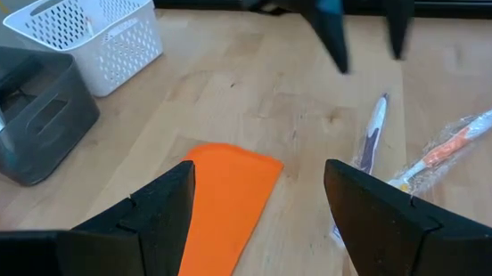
(1) Gripper pointing at the orange sheet at <238, 173> with under 2 inches of offset from its axis? Return a boolean.
Solution: False
(2) In gripper-forward terms, how far away is the dark grey bin at <49, 109> from the tips?
Solution: 7.2 inches.
(3) Which direction and how far sideways to align the fingertips with the dark grey bin at <49, 109>?
Solution: Left: 7.8 inches.
